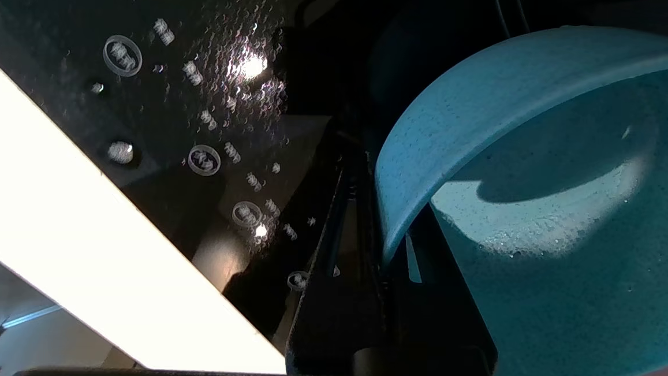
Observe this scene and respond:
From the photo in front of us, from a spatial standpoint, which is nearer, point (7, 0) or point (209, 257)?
point (7, 0)

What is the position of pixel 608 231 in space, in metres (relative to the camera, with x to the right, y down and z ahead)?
(0.123, 0.019, 0.166)

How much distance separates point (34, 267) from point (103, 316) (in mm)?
44

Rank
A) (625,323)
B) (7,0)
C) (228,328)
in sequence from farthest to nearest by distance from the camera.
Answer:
(228,328) > (625,323) > (7,0)

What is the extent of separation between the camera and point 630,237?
0.527 ft

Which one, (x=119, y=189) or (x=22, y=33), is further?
(x=119, y=189)

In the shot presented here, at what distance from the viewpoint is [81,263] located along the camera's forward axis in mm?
182

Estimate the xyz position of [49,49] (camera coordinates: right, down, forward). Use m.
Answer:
(-0.096, -0.047, 0.126)

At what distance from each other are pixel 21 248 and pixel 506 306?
230mm

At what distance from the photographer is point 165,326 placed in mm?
209

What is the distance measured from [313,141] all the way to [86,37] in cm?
8.6

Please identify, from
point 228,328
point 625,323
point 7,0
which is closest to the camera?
point 7,0

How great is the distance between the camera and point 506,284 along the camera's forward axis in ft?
0.585

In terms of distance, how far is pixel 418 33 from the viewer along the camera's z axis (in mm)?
138

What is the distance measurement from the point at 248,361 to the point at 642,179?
22.4 centimetres

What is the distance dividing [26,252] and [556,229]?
0.252 metres

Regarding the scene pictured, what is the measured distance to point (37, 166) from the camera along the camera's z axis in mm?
149

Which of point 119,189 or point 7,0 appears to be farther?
point 119,189

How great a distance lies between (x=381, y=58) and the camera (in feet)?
0.465

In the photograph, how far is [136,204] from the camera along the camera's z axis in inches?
6.34

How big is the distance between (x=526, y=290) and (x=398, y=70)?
11.9cm

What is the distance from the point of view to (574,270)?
17.1 cm

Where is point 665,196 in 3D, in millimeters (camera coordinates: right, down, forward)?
(137, 3, 152)
